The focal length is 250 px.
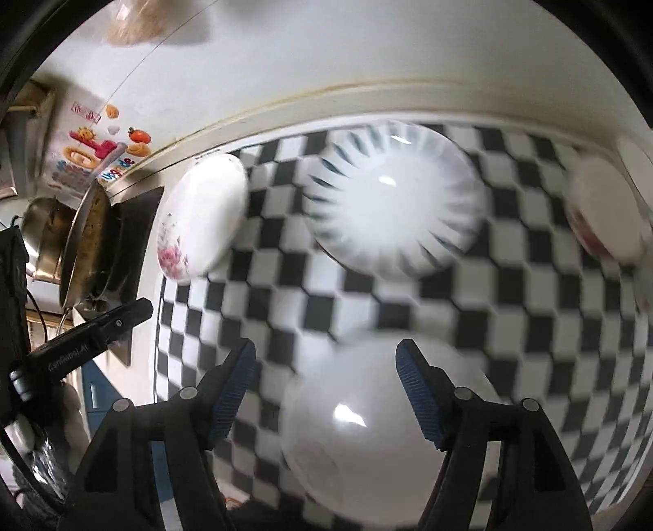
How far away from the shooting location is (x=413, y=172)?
0.831ft

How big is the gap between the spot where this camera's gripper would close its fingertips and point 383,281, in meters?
0.13

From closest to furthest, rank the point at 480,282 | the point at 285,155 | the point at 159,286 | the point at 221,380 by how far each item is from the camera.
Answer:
the point at 221,380
the point at 480,282
the point at 285,155
the point at 159,286

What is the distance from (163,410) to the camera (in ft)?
0.20

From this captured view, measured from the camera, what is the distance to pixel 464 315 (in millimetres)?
210

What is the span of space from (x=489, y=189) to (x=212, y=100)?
1.347 ft

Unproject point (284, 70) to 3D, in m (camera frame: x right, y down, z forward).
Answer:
(-0.052, -0.268, 0.241)

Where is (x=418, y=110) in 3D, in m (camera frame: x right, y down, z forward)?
(0.124, -0.219, 0.261)

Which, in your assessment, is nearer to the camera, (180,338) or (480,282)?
(480,282)

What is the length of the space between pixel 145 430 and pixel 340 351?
20.6cm

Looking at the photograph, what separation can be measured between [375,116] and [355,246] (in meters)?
0.19

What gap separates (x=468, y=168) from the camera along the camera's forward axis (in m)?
0.22

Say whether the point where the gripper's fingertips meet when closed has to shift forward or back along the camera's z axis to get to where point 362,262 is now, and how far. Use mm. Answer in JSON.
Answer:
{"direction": "forward", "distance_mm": 120}

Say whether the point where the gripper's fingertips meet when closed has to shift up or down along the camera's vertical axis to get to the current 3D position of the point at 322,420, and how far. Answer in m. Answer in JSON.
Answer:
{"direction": "down", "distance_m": 0.112}

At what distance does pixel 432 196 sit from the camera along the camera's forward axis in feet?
0.79

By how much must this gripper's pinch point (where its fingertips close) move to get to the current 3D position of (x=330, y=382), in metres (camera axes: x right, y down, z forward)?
(0.005, 0.068, 0.107)

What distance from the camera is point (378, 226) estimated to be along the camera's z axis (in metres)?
0.26

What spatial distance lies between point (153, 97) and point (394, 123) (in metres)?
0.38

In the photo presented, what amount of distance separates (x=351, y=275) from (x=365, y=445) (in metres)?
0.18

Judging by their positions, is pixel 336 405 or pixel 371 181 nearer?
pixel 336 405

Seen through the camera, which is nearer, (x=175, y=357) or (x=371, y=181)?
(x=371, y=181)

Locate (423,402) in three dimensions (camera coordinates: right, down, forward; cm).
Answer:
(3.7, 4.7, 8.0)

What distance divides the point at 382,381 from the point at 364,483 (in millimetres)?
127

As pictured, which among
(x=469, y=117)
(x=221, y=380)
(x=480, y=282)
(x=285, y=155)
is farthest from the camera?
(x=285, y=155)

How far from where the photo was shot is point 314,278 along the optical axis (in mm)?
274

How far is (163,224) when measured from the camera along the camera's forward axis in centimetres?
37.0

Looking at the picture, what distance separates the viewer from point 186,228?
37.8 centimetres
